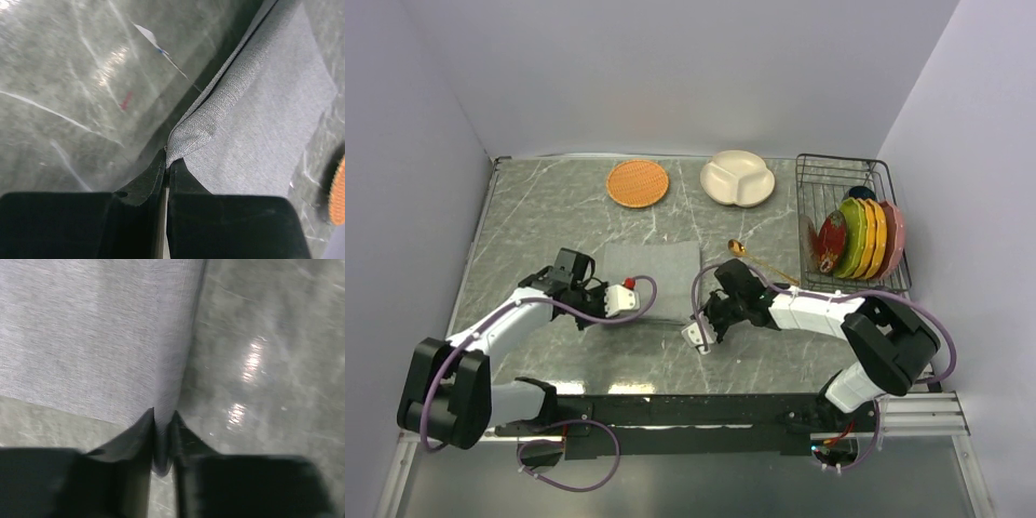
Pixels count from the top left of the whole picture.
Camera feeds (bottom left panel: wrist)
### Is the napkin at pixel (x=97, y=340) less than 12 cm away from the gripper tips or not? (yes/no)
Yes.

